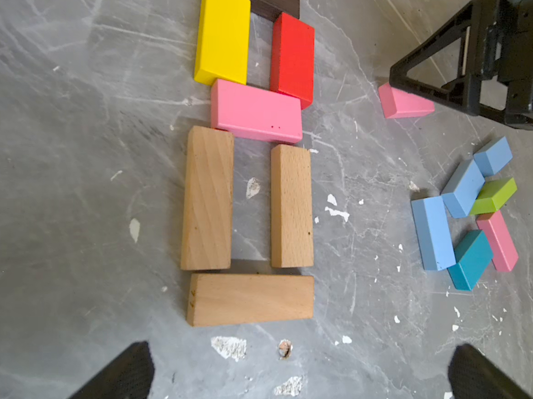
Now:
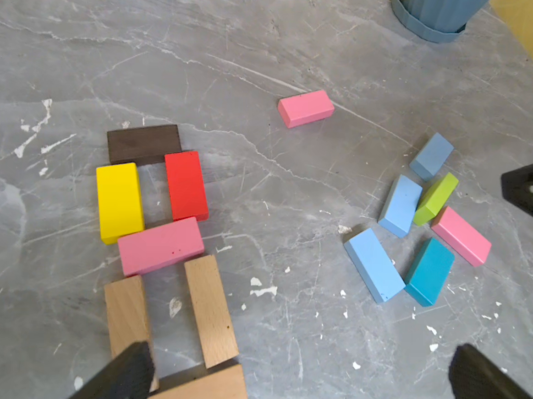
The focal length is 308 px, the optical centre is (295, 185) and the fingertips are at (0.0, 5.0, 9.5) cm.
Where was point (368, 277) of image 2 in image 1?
[429, 242]
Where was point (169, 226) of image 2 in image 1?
[273, 95]
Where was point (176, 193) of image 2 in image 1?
[285, 63]
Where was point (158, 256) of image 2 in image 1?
[256, 123]
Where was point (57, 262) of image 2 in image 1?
[134, 70]
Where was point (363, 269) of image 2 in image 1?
[427, 232]
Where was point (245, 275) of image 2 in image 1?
[324, 188]
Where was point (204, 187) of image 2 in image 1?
[312, 72]
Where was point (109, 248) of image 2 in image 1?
[196, 87]
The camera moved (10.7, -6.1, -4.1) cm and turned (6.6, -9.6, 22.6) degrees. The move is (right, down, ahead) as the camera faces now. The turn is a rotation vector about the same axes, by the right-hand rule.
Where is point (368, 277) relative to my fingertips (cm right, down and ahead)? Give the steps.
In image 1: (429, 242)
Lens distortion: small
Without the rotation = (429, 242) rotated by (-6.6, 9.6, -22.6) degrees = (519, 212)
Parallax in x = 519 - 368 = 151 px
Pixels from centre = 519 - 295 = 224 px
Depth = (focal length · move right - pixels from centre · move ahead) / parallax = (308 · 10.7 - 224 · (-4.1)) / 151 = (3295.6 - (-918.4)) / 151 = 4214 / 151 = 27.9 cm
Right of the camera ≈ 6.6 cm
Down from the camera ≈ 7.9 cm
Offset = (right, down, depth) - fingertips = (6.6, 7.9, 27.9) - (0.0, 5.0, 9.5) = (6.6, 2.9, 18.4) cm
If I closed now, would that point be between the fingertips? no
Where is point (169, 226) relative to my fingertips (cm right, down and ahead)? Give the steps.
In image 1: (273, 95)
Lens distortion: small
Without the rotation = (273, 95) rotated by (-6.6, 9.6, -22.6) degrees = (298, 137)
Parallax in x = 298 - 169 = 129 px
Pixels from centre = 298 - 295 = 3 px
Depth = (focal length · move right - pixels from centre · move ahead) / parallax = (308 · 10.7 - 3 · (-4.1)) / 129 = (3295.6 - (-12.3)) / 129 = 3307.9 / 129 = 25.6 cm
Right of the camera ≈ -10.6 cm
Down from the camera ≈ 3.2 cm
Offset = (right, down, depth) - fingertips = (-10.6, 3.2, 25.6) - (0.0, 5.0, 9.5) = (-10.6, -1.8, 16.1) cm
If I closed now, would that point be between the fingertips? no
